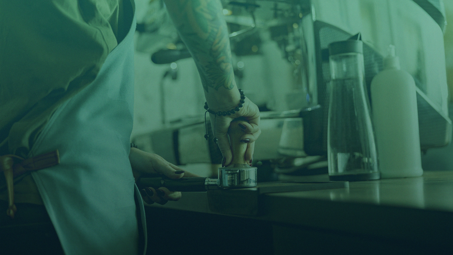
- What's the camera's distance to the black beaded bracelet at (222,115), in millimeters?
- It's about 902 mm away.
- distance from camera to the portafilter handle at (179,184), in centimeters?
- 83.1 cm from the camera.
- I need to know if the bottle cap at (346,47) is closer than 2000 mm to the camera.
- yes
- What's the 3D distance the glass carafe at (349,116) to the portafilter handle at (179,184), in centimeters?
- Approximately 36.3 cm.
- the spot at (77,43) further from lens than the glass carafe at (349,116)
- no
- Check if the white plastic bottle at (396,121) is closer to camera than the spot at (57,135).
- no
